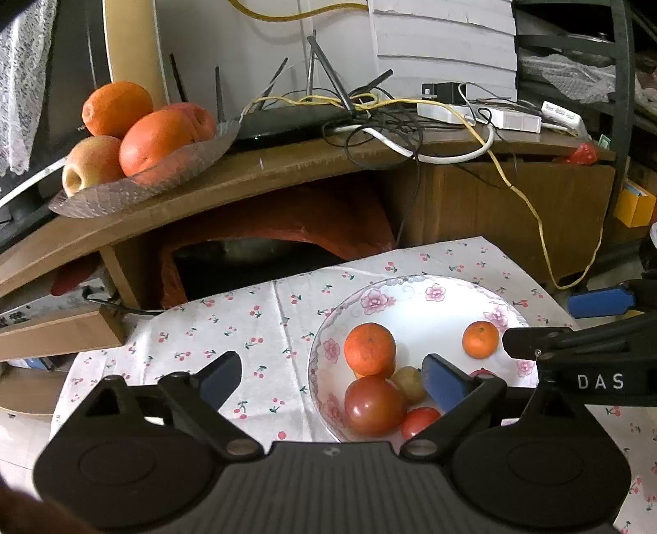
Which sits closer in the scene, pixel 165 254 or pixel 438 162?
pixel 438 162

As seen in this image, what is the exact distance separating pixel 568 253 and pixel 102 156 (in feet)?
2.37

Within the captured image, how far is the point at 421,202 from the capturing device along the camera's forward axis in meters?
0.41

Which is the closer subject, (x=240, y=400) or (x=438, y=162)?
(x=240, y=400)

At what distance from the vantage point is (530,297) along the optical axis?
27.8cm

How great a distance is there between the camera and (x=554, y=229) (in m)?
0.41

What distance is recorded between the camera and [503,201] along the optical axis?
0.37 m

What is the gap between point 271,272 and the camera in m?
0.42

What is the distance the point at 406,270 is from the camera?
0.34 meters

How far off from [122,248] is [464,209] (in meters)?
0.43

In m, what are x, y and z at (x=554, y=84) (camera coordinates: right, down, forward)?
(0.511, -0.457, 0.442)

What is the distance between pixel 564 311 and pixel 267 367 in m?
0.31

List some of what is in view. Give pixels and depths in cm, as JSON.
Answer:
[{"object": "small tomato", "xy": [418, 421], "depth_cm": 17.4}, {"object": "plate", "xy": [415, 311], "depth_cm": 27.5}, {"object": "big red tomato", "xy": [373, 405], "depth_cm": 17.6}, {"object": "cloth", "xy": [246, 321], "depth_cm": 31.3}]

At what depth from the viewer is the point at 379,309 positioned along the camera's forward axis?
0.28 meters

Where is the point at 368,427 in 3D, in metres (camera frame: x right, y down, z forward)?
(0.024, 0.089, 0.176)

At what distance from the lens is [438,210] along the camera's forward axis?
0.37 metres

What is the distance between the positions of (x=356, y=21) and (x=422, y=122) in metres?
0.32

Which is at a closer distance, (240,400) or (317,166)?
(240,400)
